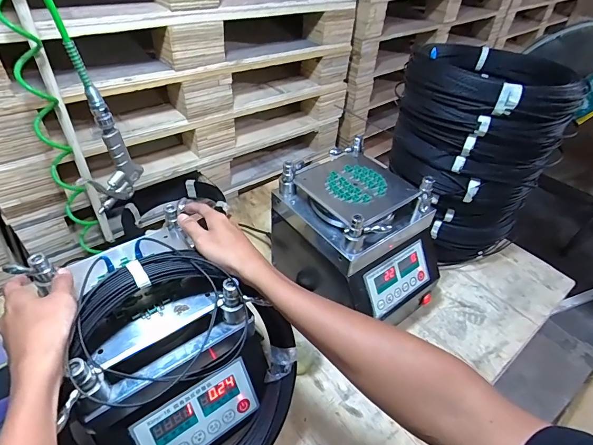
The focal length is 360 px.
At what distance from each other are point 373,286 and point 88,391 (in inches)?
17.13

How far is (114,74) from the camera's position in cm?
78.7

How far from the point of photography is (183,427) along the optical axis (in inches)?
17.91

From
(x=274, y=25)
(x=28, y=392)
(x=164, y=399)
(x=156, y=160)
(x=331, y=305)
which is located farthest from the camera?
(x=274, y=25)

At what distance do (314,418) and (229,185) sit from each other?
29.17 inches

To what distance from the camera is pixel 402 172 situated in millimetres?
804

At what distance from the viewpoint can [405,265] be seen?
66.7 cm

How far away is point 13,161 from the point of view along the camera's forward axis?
73.7cm

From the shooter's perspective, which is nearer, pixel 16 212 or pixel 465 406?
pixel 465 406

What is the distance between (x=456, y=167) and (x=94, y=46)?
0.929 meters

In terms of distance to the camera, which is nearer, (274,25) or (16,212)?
(16,212)

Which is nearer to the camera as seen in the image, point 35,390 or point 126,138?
point 35,390

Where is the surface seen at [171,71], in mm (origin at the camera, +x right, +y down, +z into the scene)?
(-294, -355, 843)

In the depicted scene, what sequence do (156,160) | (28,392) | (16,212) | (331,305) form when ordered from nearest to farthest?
1. (28,392)
2. (331,305)
3. (16,212)
4. (156,160)

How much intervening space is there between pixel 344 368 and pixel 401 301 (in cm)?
33.6

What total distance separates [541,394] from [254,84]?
163.5cm

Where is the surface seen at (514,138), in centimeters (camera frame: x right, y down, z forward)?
(37.8, -14.5, 62.2)

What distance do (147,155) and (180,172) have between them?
0.375ft

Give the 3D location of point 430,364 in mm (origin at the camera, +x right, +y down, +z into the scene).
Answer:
(118, 125, 315)

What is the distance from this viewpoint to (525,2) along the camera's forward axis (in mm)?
1710

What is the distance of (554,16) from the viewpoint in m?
1.822

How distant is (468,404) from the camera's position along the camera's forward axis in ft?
0.948

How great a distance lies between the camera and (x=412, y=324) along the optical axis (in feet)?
2.518
